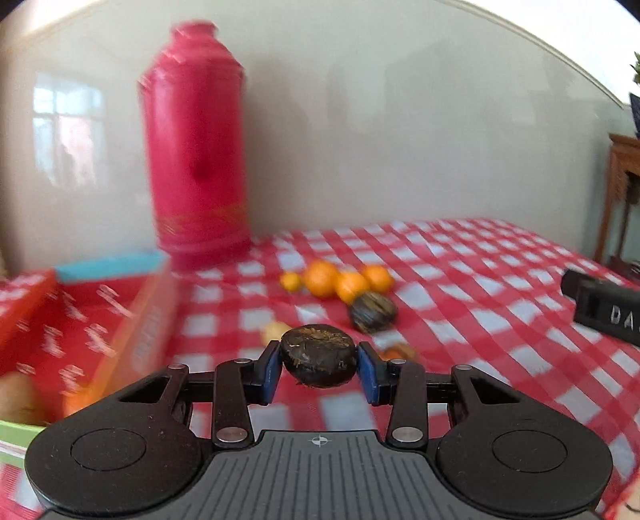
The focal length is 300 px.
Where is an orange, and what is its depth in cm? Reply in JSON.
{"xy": [321, 275], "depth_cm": 30.1}
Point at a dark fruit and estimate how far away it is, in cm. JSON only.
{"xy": [319, 354], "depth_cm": 12.3}
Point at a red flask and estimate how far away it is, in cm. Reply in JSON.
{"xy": [192, 87], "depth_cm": 27.3}
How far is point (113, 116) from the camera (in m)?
0.379
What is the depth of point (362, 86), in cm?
46.1
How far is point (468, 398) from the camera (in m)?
0.072
